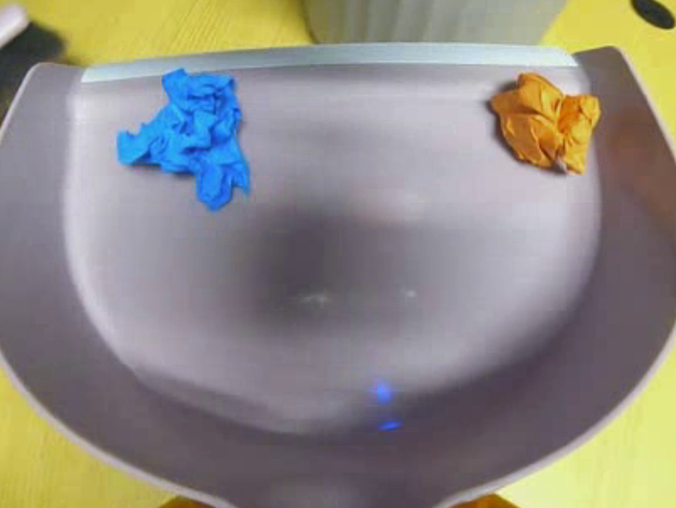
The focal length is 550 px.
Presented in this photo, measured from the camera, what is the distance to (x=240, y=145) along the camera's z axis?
17.9cm

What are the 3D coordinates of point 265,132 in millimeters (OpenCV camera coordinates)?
(-25, -47, 178)

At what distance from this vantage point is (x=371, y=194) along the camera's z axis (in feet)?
0.582

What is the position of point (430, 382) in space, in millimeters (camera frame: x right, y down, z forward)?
(29, 45, 160)

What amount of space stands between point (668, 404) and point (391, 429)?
23.4cm

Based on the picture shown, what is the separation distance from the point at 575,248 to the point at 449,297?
4.5 cm

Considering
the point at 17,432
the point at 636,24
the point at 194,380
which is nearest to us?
the point at 194,380

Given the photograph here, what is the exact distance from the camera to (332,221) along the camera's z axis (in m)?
0.177

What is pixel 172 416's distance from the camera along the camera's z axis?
0.148m

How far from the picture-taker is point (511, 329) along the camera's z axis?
16.1cm

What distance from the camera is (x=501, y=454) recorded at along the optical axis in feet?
0.416

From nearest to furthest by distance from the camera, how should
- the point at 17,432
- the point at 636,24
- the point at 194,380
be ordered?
1. the point at 194,380
2. the point at 17,432
3. the point at 636,24

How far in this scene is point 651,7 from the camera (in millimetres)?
422

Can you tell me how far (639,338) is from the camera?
12.8 centimetres

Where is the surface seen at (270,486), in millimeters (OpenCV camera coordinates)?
(-17, 68, 126)

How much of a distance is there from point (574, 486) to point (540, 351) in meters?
0.176

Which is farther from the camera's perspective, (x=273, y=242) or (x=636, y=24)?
(x=636, y=24)

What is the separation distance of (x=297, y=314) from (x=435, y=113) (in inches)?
3.50

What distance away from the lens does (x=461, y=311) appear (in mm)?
167

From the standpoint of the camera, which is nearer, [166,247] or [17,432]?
[166,247]

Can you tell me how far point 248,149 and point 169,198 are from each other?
3.4cm

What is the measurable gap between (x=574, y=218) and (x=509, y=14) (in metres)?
0.161

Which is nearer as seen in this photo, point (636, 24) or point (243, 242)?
point (243, 242)
